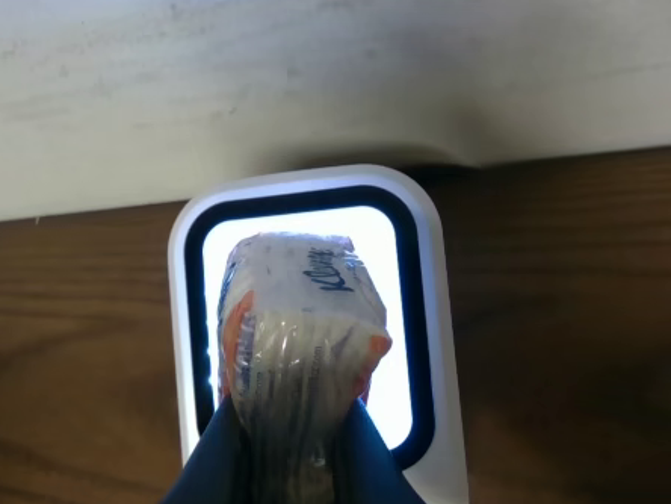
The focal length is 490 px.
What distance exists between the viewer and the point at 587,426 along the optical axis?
0.202 meters

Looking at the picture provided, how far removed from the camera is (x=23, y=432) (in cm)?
22.8

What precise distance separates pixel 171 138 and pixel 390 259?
0.406 ft

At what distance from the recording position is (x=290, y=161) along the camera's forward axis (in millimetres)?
239

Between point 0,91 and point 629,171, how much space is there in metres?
0.274

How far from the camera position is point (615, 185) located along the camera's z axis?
0.238 meters

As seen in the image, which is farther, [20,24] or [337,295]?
[20,24]

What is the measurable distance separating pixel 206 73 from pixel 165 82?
0.056 ft

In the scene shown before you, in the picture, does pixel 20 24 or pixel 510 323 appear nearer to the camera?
pixel 20 24

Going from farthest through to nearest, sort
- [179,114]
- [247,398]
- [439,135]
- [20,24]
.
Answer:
[439,135] > [179,114] > [20,24] > [247,398]

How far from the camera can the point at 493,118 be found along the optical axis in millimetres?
217

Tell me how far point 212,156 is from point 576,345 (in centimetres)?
18.1

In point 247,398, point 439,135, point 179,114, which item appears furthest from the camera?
point 439,135

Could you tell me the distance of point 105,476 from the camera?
0.707 ft

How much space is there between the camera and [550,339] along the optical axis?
216mm

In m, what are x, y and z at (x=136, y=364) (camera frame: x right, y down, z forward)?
(-0.099, 0.056, 0.234)

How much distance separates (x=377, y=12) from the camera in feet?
0.526

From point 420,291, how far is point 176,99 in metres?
0.123

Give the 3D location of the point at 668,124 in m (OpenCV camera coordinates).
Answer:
(0.144, -0.055, 0.229)

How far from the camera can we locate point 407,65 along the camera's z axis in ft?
0.605

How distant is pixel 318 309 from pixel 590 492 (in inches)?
6.96

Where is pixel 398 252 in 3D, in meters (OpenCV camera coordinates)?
(0.018, 0.000, 0.150)

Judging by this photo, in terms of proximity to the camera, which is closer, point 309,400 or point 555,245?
point 309,400
